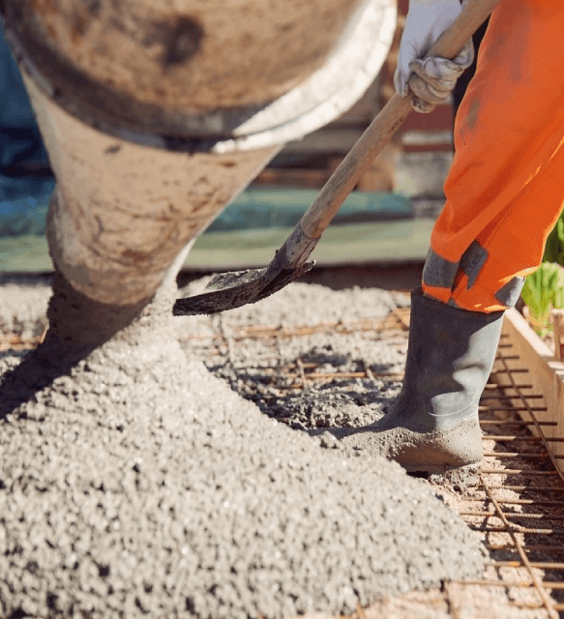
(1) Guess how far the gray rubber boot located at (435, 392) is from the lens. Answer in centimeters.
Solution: 197 cm
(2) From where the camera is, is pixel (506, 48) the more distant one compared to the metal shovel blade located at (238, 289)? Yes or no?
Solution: no
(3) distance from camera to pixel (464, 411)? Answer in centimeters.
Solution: 199 cm
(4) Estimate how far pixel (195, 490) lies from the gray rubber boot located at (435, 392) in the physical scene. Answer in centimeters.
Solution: 54 cm
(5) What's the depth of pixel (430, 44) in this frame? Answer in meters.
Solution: 1.95 m
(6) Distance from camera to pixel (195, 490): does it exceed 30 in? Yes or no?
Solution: yes
